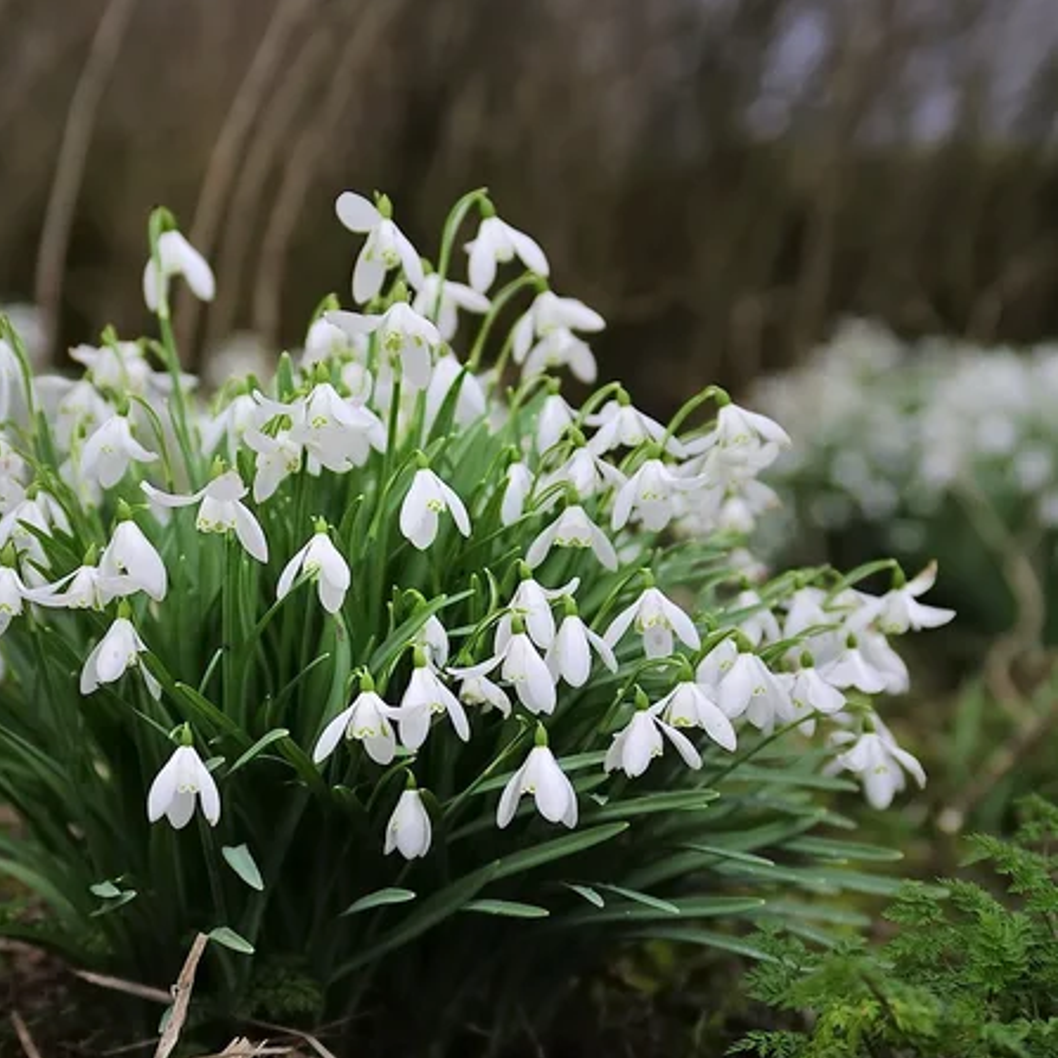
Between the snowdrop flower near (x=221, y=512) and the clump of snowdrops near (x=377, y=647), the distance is 0.063 meters.
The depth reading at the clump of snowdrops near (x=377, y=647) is 0.560 meters.
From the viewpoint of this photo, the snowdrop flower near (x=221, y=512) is 0.524 meters away.
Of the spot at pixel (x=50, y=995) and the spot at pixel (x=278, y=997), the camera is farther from the spot at pixel (x=50, y=995).
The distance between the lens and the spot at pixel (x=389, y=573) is 0.573 meters.
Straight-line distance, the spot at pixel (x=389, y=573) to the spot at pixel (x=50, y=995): 0.176 meters.
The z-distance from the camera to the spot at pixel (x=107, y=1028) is 0.608 meters.
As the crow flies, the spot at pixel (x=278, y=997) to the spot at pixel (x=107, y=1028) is 0.076 meters.
